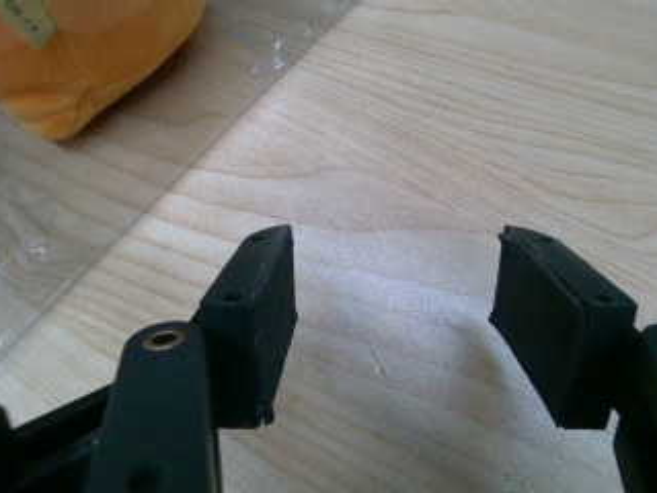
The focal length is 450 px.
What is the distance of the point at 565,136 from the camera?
146mm

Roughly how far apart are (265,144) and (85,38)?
0.192ft

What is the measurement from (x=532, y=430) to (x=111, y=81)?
159 mm

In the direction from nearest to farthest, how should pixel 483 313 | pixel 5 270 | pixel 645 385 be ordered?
pixel 645 385
pixel 483 313
pixel 5 270

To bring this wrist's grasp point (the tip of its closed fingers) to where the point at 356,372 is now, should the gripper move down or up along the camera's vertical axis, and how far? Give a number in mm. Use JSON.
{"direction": "down", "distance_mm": 26}

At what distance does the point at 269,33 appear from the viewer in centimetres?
18.7

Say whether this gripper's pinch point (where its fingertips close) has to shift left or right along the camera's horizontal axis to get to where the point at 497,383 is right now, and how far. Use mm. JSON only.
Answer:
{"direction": "right", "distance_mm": 25}

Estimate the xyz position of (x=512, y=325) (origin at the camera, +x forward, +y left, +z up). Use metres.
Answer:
(0.096, -0.041, -0.017)

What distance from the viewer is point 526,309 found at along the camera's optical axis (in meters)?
0.084

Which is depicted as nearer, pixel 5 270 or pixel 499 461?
pixel 499 461

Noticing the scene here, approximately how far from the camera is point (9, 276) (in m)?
0.137

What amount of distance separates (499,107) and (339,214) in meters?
0.072

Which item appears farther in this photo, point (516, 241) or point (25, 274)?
point (25, 274)

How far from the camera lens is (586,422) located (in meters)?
0.073

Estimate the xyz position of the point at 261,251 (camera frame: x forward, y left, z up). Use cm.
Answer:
(9.0, 1.3, -0.1)

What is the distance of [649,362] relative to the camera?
0.199 ft

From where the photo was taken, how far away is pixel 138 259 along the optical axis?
0.448 ft

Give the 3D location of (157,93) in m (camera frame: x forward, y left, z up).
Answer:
(0.173, 0.064, 0.058)

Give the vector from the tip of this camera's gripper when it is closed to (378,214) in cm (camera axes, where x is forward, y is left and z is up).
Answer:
(2.5, 0.1, 1.6)

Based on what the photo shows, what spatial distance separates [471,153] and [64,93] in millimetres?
129

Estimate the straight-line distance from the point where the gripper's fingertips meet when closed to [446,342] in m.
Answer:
0.023

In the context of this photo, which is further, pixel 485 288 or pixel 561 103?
pixel 561 103

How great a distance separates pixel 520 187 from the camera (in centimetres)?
13.7

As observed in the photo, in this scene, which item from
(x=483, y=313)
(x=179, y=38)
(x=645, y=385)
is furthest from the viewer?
(x=179, y=38)

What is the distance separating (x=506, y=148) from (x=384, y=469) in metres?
0.105

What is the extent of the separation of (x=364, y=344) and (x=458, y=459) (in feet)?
0.115

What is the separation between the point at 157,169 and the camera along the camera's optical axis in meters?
0.154
